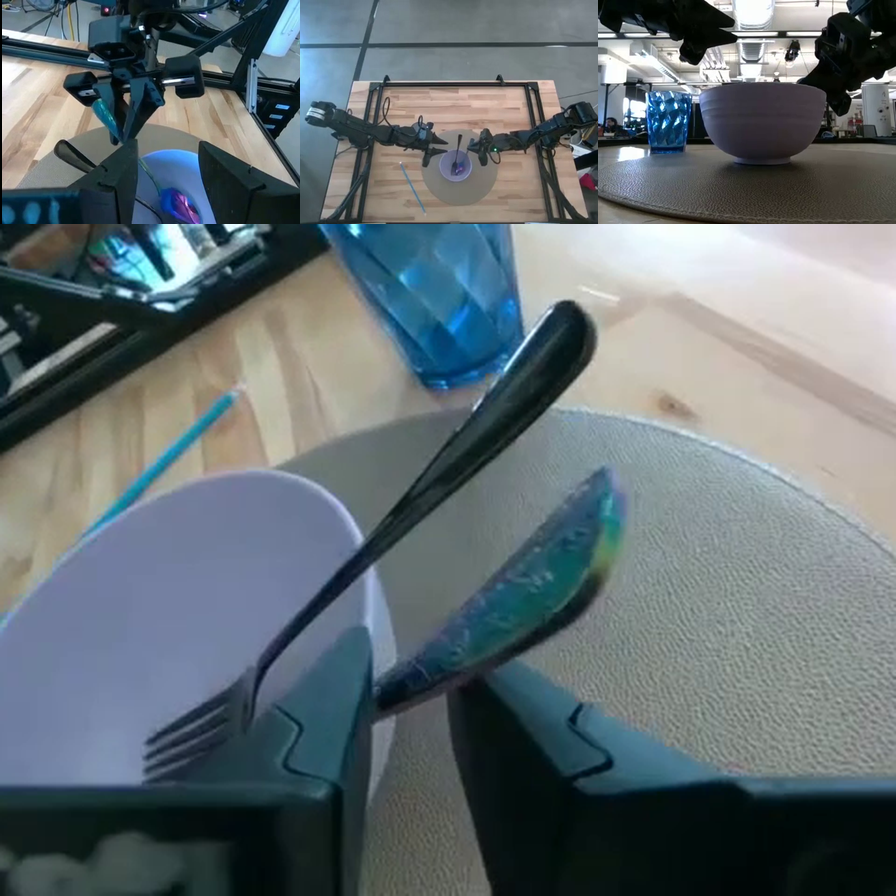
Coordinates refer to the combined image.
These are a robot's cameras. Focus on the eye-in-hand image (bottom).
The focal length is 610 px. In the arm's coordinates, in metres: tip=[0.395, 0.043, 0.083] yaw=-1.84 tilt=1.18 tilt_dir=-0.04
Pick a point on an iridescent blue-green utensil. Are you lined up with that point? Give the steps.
Iridescent blue-green utensil: pixel (527, 598)
Spot straight below the gripper: (559, 830)
Error right in the picture ≈ 0.025 m, ignoring height (the point only appears left of the landing spot because of the viewpoint)
Error up in the picture ≈ -0.017 m, ignoring height (the point only appears above the landing spot because of the viewpoint)
Picture right, in the arm's axes = (cos(yaw), sin(yaw)) = (cos(-1.84), sin(-1.84)) = (-0.266, -0.964)
Picture up, in the arm's axes = (-sin(yaw), cos(yaw)) = (0.964, -0.266)
Move = error right · picture right + error up · picture up = 0.025 · (-0.266, -0.964) + (-0.017) · (0.964, -0.266) = (-0.023, -0.020) m
New position = tip + move = (0.395, 0.043) + (-0.023, -0.020) = (0.372, 0.023) m
Distance to move = √((-0.023)² + (-0.020)²) = 0.030 m
Lined up (within 0.02 m)? 0.030 ≥ 0.02, so no
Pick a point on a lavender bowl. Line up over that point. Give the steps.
Lavender bowl: pixel (124, 635)
Spot straight below the gripper: (559, 830)
Error right in the picture ≈ -0.136 m
Error up in the picture ≈ 0.075 m
Picture right, in the arm's axes = (cos(yaw), sin(yaw)) = (cos(-1.84), sin(-1.84)) = (-0.266, -0.964)
Picture up, in the arm's axes = (-sin(yaw), cos(yaw)) = (0.964, -0.266)
Move = error right · picture right + error up · picture up = -0.136 · (-0.266, -0.964) + 0.075 · (0.964, -0.266) = (0.108, 0.111) m
New position = tip + move = (0.395, 0.043) + (0.108, 0.111) = (0.503, 0.154) m
Distance to move = √(0.108² + 0.111²) = 0.155 m
Lined up before moving (within 0.02 m)? 0.155 ≥ 0.02, so no
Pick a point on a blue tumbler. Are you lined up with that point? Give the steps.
Blue tumbler: pixel (443, 291)
Spot straight below the gripper: (559, 830)
Error right in the picture ≈ 0.010 m, ignoring height (the point only appears left of the landing spot because of the viewpoint)
Error up in the picture ≈ 0.213 m
Picture right, in the arm's axes = (cos(yaw), sin(yaw)) = (cos(-1.84), sin(-1.84)) = (-0.266, -0.964)
Picture up, in the arm's axes = (-sin(yaw), cos(yaw)) = (0.964, -0.266)
Move = error right · picture right + error up · picture up = 0.010 · (-0.266, -0.964) + 0.213 · (0.964, -0.266) = (0.203, -0.066) m
New position = tip + move = (0.395, 0.043) + (0.203, -0.066) = (0.598, -0.023) m
Distance to move = √(0.203² + (-0.066)²) = 0.213 m
Lined up (within 0.02 m)? 0.213 ≥ 0.02, so no
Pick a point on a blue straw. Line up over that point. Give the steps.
Blue straw: pixel (165, 461)
Spot straight below the gripper: (559, 830)
Error right in the picture ≈ -0.199 m
Error up in the picture ≈ 0.259 m
Picture right, in the arm's axes = (cos(yaw), sin(yaw)) = (cos(-1.84), sin(-1.84)) = (-0.266, -0.964)
Picture up, in the arm's axes = (-sin(yaw), cos(yaw)) = (0.964, -0.266)
Move = error right · picture right + error up · picture up = -0.199 · (-0.266, -0.964) + 0.259 · (0.964, -0.266) = (0.303, 0.123) m
New position = tip + move = (0.395, 0.043) + (0.303, 0.123) = (0.698, 0.166) m
Distance to move = √(0.303² + 0.123²) = 0.327 m
Lined up before moving (within 0.02 m)? 0.327 ≥ 0.02, so no
